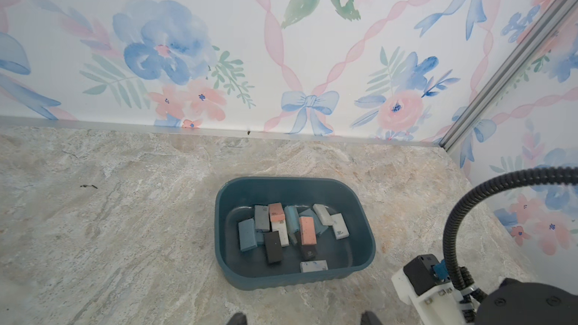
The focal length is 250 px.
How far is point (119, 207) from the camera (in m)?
0.39
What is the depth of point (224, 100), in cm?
53.5
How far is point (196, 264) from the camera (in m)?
0.37
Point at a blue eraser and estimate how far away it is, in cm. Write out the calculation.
Pixel: (247, 237)
Opposite edges: (245, 220), (249, 250)
Size in pixels = √((249 - 245)² + (250 - 220)²) = 30 px
Real size ≈ 4.5 cm
Depth = focal length × real size / size in pixels = 250 × 4.5 / 30 = 37.5 cm
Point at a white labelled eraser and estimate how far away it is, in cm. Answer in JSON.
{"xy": [319, 208], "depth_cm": 47.2}
